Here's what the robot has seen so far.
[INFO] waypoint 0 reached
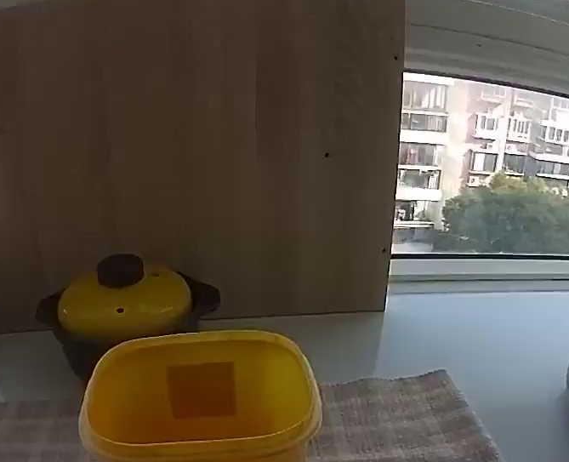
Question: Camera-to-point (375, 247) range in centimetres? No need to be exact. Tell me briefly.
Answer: I'd say 66 cm.

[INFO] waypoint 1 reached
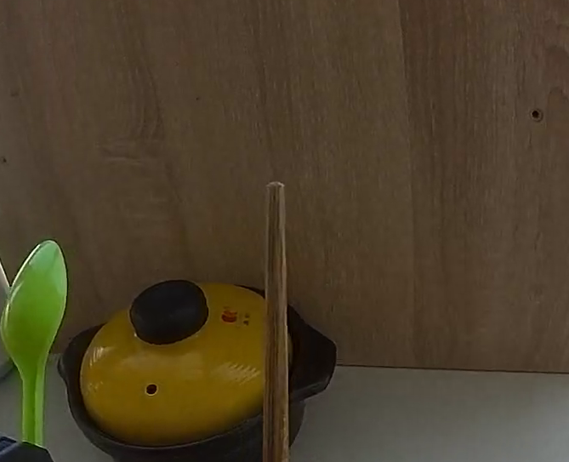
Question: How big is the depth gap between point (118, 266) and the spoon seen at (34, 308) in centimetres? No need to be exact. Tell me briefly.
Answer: Around 29 cm deeper.

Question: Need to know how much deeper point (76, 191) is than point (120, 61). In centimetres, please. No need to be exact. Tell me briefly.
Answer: by 5 cm

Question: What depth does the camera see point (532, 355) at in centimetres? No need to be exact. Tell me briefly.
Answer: The depth is 38 cm.

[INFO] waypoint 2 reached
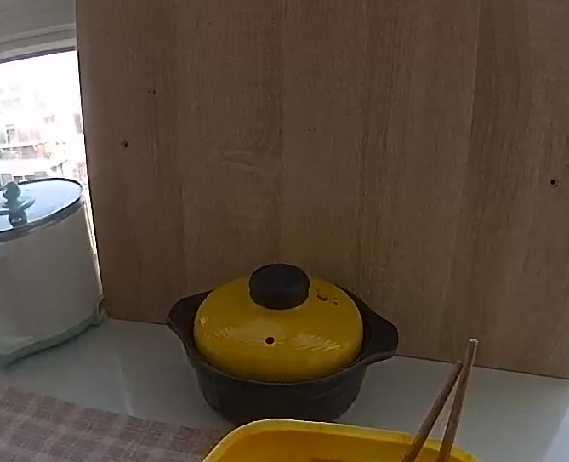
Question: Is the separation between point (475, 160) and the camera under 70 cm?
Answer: Yes.

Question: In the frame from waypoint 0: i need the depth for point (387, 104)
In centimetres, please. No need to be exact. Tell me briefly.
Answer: Roughly 61 cm from the viewpoint.

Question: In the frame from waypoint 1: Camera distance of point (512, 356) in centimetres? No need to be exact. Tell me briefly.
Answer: Around 38 cm.

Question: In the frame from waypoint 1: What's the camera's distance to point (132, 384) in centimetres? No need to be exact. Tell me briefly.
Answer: The depth is 30 cm.

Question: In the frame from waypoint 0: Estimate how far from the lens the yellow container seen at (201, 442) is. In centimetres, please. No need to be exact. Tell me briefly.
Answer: Roughly 26 cm.

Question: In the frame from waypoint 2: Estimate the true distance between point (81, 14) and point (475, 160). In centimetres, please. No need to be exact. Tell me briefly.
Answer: Roughly 40 cm.

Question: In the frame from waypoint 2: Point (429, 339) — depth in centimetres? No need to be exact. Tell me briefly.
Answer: Looks like 52 cm.

